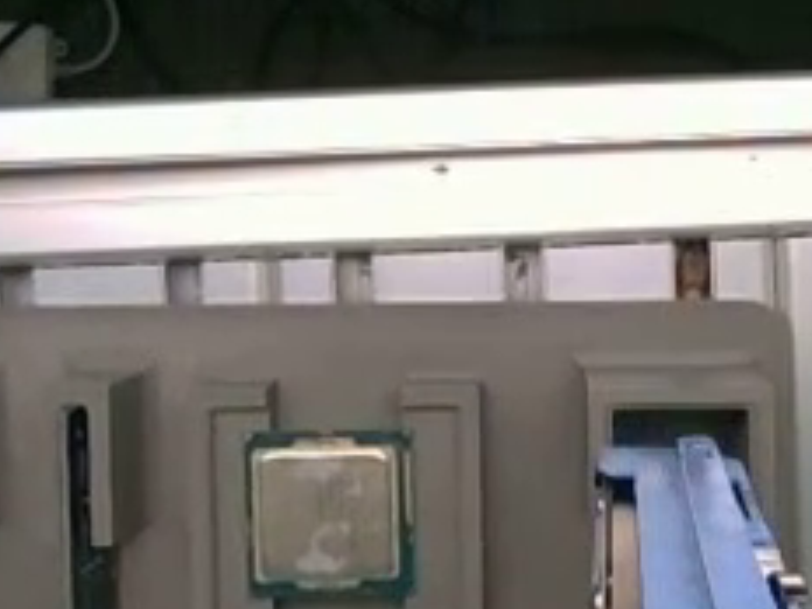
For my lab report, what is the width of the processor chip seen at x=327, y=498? About 1.4 inches
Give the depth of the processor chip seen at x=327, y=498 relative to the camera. About 12.1 inches
